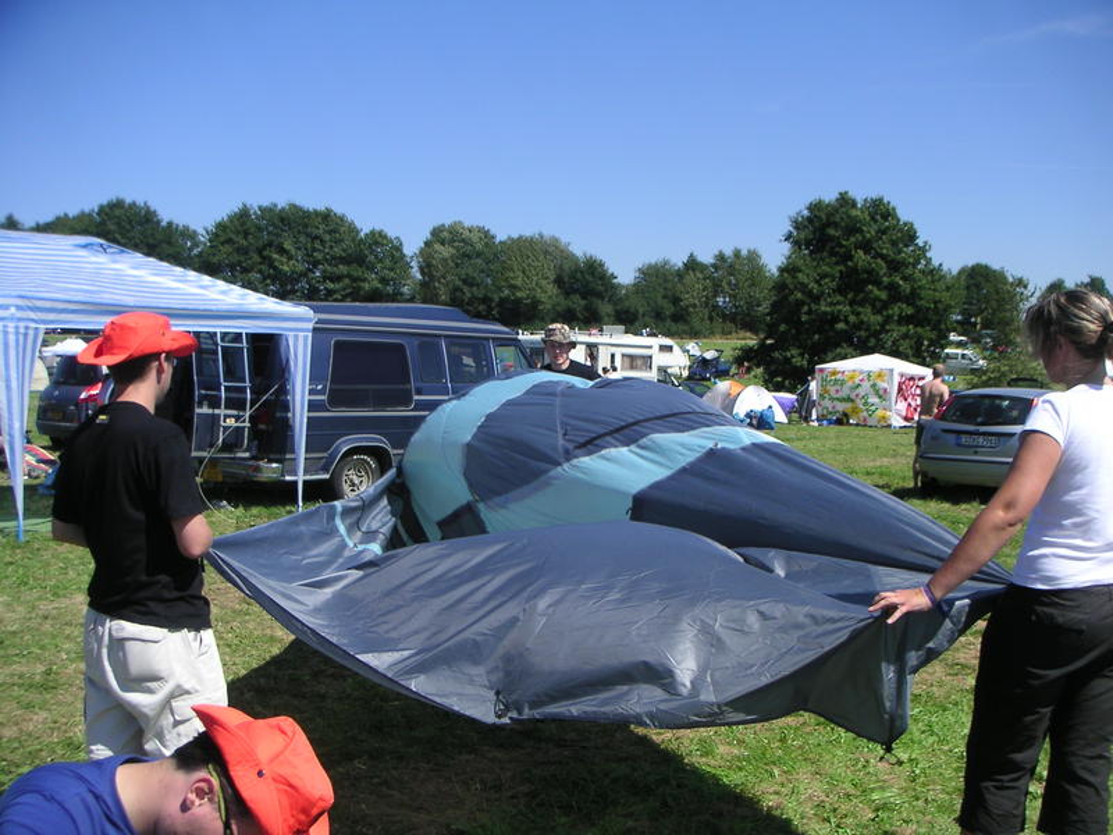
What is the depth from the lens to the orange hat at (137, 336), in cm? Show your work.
Edges: (77, 356), (196, 340)
Actual size across the view ≈ 35.6 cm
Size in the image = √((196 − 77)² + (356 − 340)²) = 120 px
Focal length ≈ 1220 px
Distance = focal length × actual size ÷ size in the image = 1220 × 35.6 ÷ 120 = 361.9 cm
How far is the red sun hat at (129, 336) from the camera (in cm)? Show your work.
Edges: (77, 356), (196, 340)
Actual size across the view ≈ 35.6 cm
Size in the image = √((196 − 77)² + (356 − 340)²) = 120 px
Distance = focal length × actual size ÷ size in the image = 1220 × 35.6 ÷ 120 = 361.9 cm
